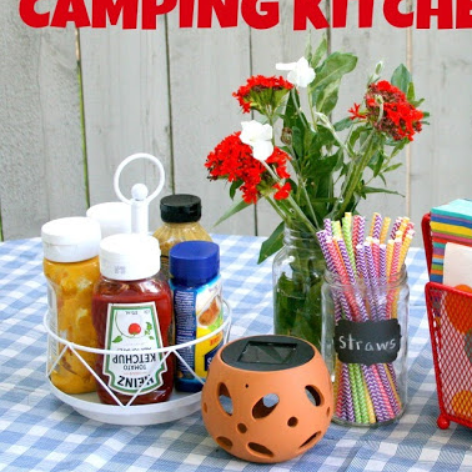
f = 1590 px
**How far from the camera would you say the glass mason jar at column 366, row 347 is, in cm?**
Looks like 150.8cm.

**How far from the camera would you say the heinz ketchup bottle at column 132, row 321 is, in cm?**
Looks like 149.2cm.

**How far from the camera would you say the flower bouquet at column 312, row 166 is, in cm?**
Looks like 157.6cm.

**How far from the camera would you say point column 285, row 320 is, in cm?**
Looks like 160.8cm.

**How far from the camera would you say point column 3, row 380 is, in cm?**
Looks like 164.9cm.

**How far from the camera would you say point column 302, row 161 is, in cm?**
Looks like 157.8cm.

